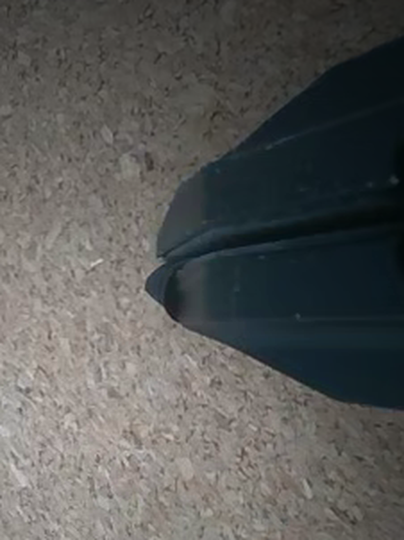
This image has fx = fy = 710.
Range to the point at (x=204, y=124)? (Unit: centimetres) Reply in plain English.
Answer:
Around 11 cm.
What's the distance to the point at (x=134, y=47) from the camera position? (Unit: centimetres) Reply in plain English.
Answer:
Somewhere near 11 cm.
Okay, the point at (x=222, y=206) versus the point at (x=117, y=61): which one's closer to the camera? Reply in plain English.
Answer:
The point at (x=222, y=206) is closer.
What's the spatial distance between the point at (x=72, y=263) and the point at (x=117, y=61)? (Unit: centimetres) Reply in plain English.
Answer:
It comes to 3 cm.
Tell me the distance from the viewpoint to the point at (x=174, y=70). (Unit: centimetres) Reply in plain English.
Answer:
About 11 cm from the camera.
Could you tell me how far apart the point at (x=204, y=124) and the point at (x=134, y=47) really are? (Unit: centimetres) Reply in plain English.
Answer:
Close to 2 cm.
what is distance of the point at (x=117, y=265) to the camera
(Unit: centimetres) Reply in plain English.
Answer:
11 cm from the camera.
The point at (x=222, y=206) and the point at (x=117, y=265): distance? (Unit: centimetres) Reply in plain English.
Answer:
Looks like 4 cm.
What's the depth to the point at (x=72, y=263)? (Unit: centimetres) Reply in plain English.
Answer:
The camera is 12 cm from the point at (x=72, y=263).
